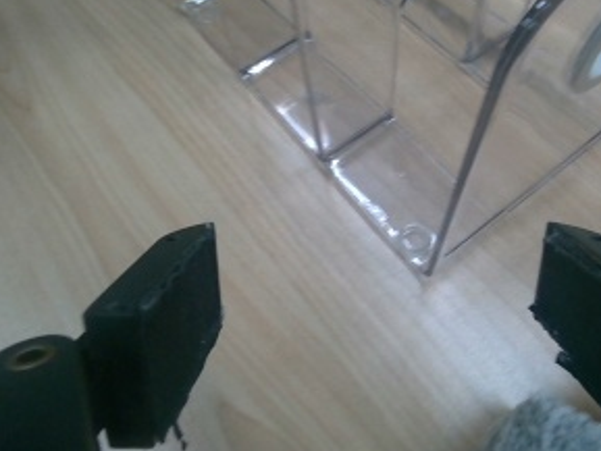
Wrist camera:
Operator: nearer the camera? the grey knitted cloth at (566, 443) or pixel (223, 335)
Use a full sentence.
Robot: Between the grey knitted cloth at (566, 443) and pixel (223, 335), the one more in the foreground is the grey knitted cloth at (566, 443).
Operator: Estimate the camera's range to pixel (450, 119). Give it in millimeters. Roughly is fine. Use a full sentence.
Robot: Relative to the camera, pixel (450, 119) sits at a depth of 235 millimetres.
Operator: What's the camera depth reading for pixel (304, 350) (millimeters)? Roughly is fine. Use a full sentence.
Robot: Seen from the camera, pixel (304, 350) lies at a depth of 197 millimetres.
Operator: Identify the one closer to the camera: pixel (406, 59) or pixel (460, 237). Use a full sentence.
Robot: In the depth comparison of pixel (406, 59) and pixel (460, 237), the closer one is pixel (460, 237).
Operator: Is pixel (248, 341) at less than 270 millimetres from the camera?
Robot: Yes.
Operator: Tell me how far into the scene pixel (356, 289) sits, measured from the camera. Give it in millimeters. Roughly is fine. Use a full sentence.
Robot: The picture puts pixel (356, 289) at a depth of 205 millimetres.
